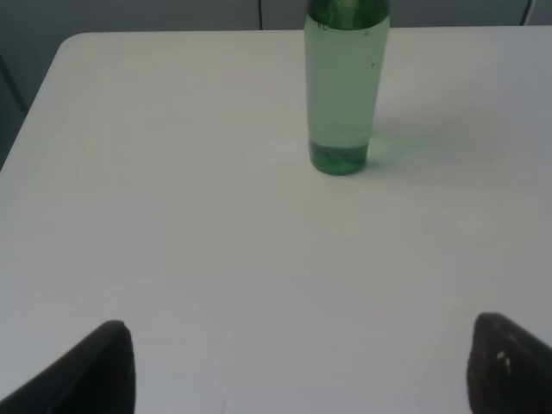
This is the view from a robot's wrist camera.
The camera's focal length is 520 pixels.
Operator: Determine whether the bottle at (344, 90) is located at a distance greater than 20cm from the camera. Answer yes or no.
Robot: Yes
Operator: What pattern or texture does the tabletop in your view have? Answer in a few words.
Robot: Plain and smooth
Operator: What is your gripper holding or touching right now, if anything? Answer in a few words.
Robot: Nothing, it's empty
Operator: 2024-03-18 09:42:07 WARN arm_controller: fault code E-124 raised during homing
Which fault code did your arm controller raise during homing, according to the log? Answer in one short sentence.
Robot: The arm controller raised fault code E-124.
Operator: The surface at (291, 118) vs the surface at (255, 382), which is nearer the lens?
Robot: surface at (255, 382)
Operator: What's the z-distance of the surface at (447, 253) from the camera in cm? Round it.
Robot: 43
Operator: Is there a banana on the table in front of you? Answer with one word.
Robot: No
